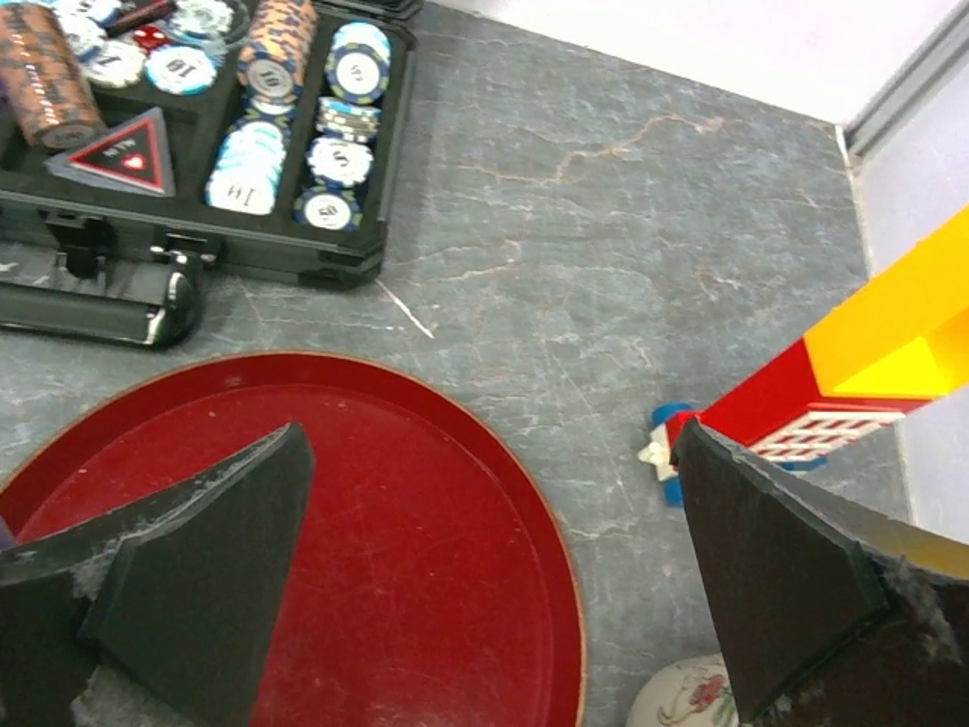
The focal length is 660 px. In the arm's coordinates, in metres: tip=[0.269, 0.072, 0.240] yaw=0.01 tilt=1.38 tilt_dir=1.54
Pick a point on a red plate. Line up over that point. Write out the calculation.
Red plate: at (429, 627)
Where the gripper would land: (403, 597)
Gap right in the picture ≈ 0.015 m
Gap up in the picture ≈ -0.015 m
Picture right, in the arm's axes = (cos(yaw), sin(yaw)) = (cos(0.01), sin(0.01)) = (1.000, 0.010)
Picture up, in the arm's axes = (-sin(yaw), cos(yaw)) = (-0.010, 1.000)
Move = gap right × picture right + gap up × picture up = 0.015 × (1.000, 0.010) + (-0.015) × (-0.010, 1.000) = (0.015, -0.015) m
New position = tip + move = (0.269, 0.072) + (0.015, -0.015) = (0.284, 0.057) m
Length of the move = √(0.015² + (-0.015)²) = 0.021 m
Lined up already (within 0.02 m)? 0.021 ≥ 0.02, so no
